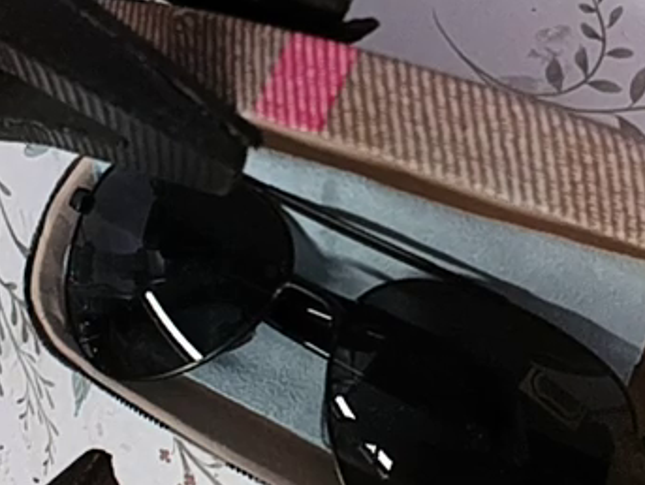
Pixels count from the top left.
The range from the camera to the surface at [390, 141] is 6.7 cm.
Comparing the surface at [431, 38] and the surface at [290, 40], the smaller distance from the camera belongs to the surface at [290, 40].
The z-distance from the camera to the surface at [108, 324] is 13.6 cm.
Measured from the camera, the surface at [192, 121] is 7.2 cm away.
